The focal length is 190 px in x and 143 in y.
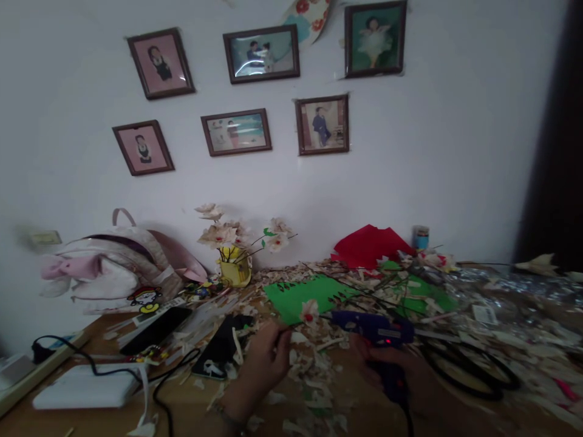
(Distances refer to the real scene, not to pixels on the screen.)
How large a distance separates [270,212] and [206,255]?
338 mm

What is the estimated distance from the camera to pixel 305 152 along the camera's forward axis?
1.982 ft

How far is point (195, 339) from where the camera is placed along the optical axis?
0.405m

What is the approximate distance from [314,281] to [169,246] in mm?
549

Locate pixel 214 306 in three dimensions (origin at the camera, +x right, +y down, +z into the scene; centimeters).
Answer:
(-21.8, 32.8, 51.5)

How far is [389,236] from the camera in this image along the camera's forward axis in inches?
28.17

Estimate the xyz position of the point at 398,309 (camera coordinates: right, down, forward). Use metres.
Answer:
(0.252, 0.290, 0.487)

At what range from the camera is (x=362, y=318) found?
0.826ft

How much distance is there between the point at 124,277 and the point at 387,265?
2.434ft

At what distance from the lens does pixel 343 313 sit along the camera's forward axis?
252mm

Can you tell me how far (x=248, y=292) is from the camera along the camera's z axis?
584 mm

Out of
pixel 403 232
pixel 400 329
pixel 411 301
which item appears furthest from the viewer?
pixel 403 232

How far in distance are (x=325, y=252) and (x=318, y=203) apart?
0.244 m

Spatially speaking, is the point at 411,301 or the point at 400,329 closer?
the point at 400,329

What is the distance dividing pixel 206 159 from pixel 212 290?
22.01 inches

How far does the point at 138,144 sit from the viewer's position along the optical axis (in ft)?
1.858

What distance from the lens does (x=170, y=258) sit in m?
0.692

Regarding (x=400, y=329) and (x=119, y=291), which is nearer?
(x=400, y=329)

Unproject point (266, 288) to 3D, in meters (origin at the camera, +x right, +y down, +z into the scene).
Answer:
(-0.076, 0.278, 0.567)

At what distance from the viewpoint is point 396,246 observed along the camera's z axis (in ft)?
2.410

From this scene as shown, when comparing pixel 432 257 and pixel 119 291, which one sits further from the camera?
pixel 432 257

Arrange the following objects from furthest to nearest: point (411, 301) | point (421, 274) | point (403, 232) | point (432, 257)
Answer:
point (403, 232) > point (421, 274) > point (432, 257) > point (411, 301)

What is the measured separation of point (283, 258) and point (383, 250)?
369mm
